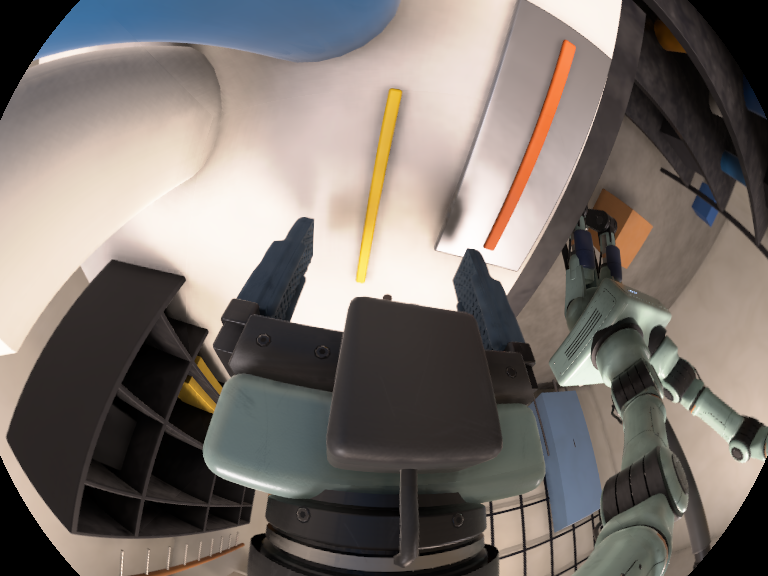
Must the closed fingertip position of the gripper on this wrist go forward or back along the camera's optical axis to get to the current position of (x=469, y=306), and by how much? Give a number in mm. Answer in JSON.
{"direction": "back", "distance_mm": 21}

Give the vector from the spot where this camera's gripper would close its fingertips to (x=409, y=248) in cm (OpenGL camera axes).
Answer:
(1.7, 0.7, -3.8)

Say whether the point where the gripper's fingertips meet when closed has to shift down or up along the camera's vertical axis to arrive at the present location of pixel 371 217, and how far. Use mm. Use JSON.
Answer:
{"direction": "up", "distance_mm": 25}

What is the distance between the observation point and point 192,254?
0.667ft

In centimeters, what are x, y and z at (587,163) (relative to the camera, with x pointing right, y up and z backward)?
(22.9, 14.0, -19.4)

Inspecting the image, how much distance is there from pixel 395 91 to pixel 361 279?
5.63 inches

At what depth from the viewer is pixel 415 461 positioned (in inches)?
1.32

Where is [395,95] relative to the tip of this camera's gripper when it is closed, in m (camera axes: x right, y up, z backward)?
(0.004, 0.086, 0.042)

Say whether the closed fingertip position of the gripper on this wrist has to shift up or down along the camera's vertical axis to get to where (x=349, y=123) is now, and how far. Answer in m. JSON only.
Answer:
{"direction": "up", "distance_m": 0.079}

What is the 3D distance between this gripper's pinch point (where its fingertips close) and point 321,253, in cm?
7.0

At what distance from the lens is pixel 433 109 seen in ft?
0.410

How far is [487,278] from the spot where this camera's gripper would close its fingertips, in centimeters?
6.3

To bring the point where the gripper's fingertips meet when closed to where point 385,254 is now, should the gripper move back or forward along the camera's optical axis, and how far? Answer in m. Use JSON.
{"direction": "forward", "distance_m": 0.043}

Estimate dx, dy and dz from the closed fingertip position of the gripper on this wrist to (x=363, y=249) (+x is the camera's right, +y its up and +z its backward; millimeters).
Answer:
(-18, 5, -31)

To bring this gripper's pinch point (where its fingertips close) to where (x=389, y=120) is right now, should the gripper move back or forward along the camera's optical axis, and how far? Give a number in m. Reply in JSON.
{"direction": "back", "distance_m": 0.031}

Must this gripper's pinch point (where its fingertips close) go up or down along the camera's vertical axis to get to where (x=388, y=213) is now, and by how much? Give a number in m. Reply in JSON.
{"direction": "up", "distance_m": 0.030}

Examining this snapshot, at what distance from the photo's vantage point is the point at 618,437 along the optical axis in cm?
175.2

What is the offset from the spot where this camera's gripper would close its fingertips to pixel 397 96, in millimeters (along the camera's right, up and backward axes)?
(5, 86, 41)
